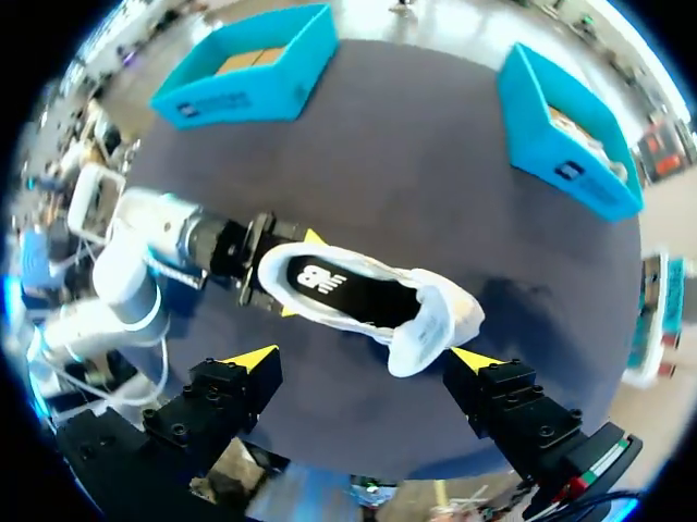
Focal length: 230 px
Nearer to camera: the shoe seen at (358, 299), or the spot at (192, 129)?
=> The shoe seen at (358, 299) is closest.
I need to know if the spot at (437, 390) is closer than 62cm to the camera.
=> Yes.
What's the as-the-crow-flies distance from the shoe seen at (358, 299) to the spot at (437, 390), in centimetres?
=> The distance is about 20.2cm.
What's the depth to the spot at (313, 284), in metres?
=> Maybe 0.295m.
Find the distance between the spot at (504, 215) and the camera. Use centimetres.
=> Maybe 33.1cm.
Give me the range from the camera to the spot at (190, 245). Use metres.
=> 0.220m.
